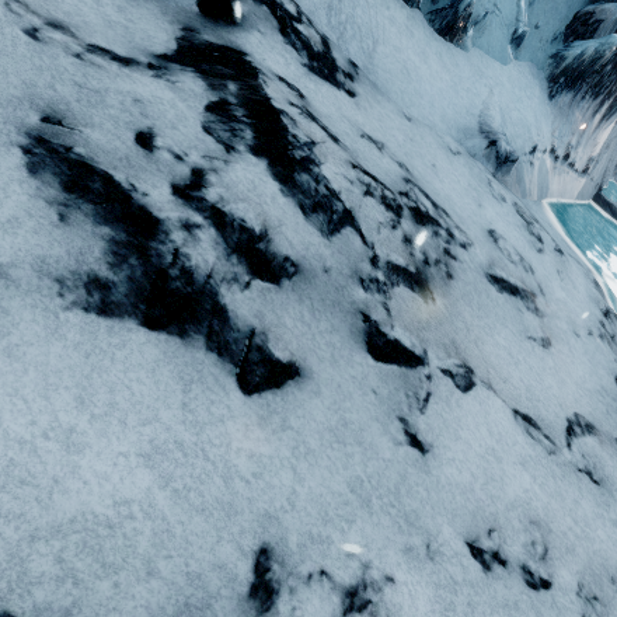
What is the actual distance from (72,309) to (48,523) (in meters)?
1.43

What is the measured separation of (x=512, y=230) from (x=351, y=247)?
5436mm

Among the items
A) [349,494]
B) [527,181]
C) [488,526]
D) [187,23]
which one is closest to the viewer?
[349,494]

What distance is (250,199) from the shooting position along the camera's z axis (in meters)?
4.53

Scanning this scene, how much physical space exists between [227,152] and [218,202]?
773 mm

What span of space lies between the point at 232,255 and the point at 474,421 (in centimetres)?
298

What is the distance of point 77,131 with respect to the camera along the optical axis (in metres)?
4.10

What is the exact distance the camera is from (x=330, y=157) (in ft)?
18.0

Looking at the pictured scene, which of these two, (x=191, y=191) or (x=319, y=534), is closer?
(x=319, y=534)

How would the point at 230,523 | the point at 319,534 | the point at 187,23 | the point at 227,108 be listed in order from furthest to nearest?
the point at 187,23 → the point at 227,108 → the point at 319,534 → the point at 230,523

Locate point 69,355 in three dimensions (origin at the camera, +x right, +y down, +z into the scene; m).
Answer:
(-1.54, 0.33, 3.07)

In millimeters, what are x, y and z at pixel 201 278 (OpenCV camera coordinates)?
(-848, -219, 3807)

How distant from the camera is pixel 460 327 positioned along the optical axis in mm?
5534

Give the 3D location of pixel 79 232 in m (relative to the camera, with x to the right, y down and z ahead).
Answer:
(-1.67, -0.53, 3.59)

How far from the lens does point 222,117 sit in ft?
16.6

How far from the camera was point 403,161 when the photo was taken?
24.7 ft

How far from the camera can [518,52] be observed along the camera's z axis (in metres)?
12.9

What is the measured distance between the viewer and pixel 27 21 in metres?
4.62

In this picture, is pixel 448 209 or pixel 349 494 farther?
pixel 448 209

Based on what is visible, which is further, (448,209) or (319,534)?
(448,209)

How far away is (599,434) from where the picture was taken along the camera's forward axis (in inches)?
231

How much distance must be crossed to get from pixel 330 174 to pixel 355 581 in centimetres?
416

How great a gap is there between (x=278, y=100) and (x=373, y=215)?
5.81ft
